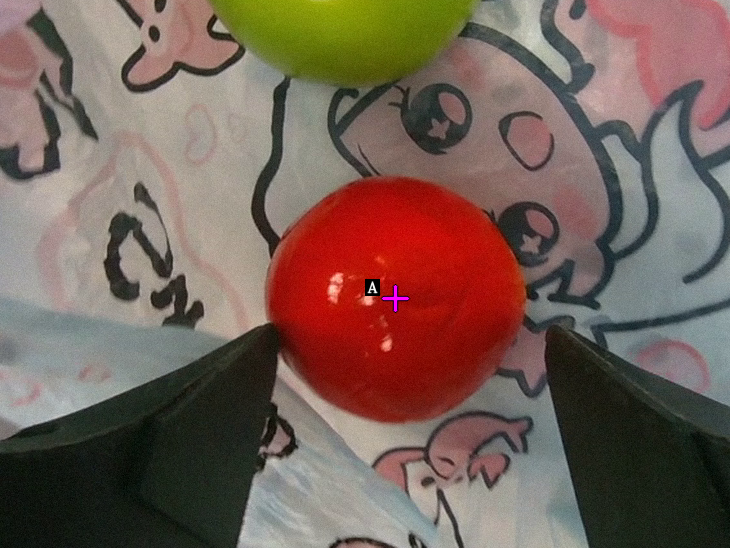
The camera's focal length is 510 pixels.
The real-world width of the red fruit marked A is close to 72 mm.
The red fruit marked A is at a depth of 135 mm.
